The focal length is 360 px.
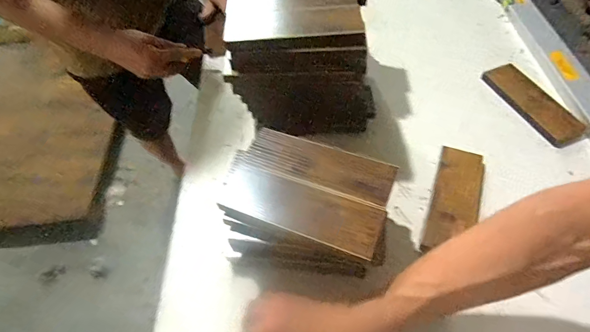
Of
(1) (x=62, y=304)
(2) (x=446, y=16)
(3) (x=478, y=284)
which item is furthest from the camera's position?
(1) (x=62, y=304)

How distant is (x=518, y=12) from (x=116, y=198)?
1502 millimetres

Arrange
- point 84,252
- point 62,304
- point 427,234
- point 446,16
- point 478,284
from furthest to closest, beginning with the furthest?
point 84,252 → point 62,304 → point 446,16 → point 427,234 → point 478,284

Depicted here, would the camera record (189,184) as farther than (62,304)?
No

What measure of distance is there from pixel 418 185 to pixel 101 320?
3.694 ft

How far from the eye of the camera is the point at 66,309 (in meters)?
1.176

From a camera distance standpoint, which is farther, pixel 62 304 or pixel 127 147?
pixel 127 147

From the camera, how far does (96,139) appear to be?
1517 millimetres

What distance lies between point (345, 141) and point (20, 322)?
1279mm

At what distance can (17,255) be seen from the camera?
1289mm

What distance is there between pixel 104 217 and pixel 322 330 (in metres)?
1.360

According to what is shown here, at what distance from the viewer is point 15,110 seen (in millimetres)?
1615

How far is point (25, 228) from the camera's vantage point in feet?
4.598

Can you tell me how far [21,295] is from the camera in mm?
1212

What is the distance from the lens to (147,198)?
5.095ft

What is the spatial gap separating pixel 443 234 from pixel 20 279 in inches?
55.02

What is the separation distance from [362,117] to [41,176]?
4.712ft

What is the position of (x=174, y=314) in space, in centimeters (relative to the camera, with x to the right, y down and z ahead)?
(-15.1, 18.6, 45.4)

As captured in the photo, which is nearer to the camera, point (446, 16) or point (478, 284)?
point (478, 284)

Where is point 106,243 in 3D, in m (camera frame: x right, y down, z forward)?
(-0.745, 0.305, 1.430)

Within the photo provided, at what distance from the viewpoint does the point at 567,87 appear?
627 mm

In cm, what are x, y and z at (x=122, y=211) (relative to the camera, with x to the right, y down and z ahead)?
(-71.6, 19.1, 150.6)

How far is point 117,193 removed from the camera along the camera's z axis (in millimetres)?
1517
